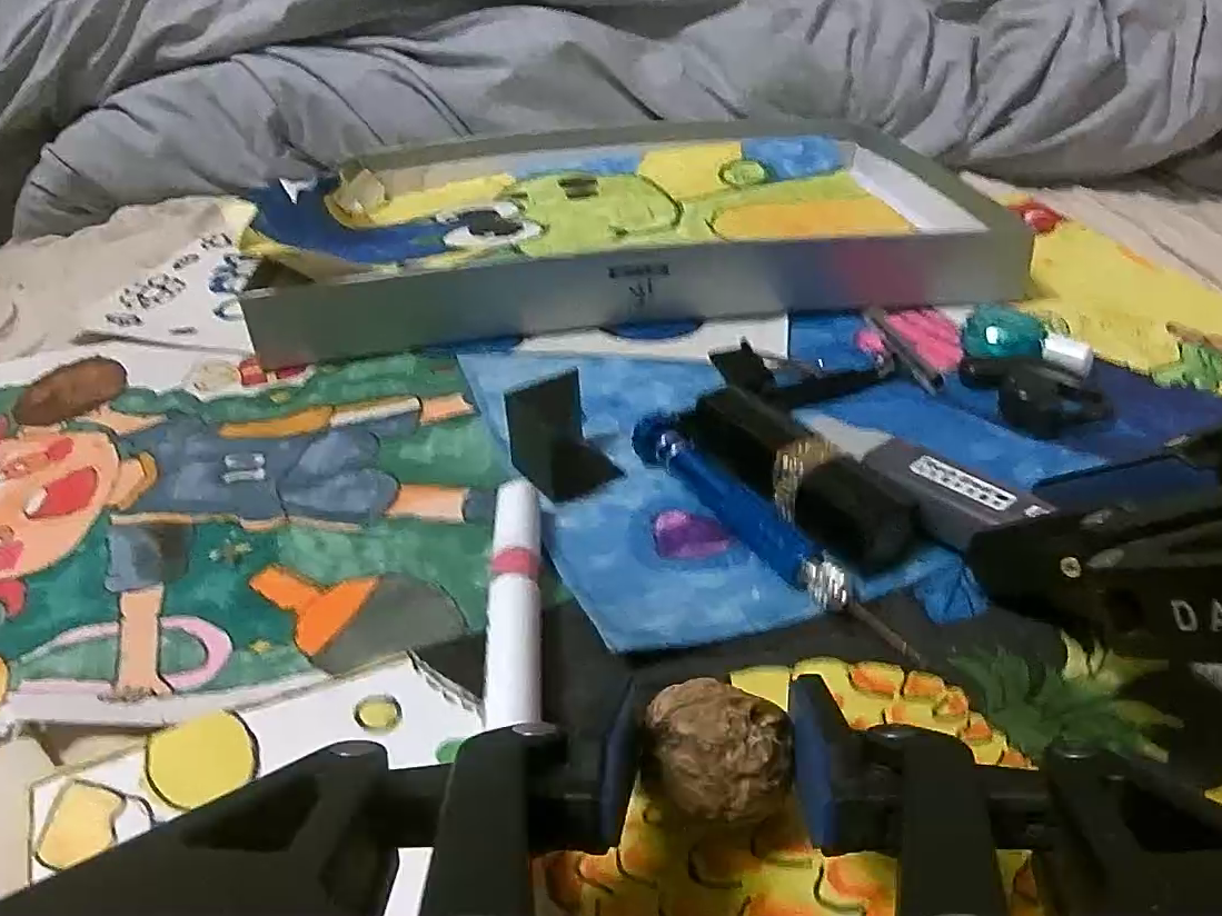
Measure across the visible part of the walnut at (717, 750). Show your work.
Actual size ≈ 2.4 cm
Endpoints: (717, 680), (717, 822)
Size in the image = 822 - 680 = 142 px
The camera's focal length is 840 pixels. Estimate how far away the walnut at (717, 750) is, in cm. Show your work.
Depth = focal length × actual size / size in the image = 840 × 2.4 / 142 = 14.2 cm
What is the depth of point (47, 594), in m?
0.192
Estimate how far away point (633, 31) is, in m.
0.538
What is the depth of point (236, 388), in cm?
30.0
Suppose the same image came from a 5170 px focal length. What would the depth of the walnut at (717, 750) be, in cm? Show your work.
Depth = focal length × actual size / size in the image = 5170 × 2.4 / 142 = 87.4 cm
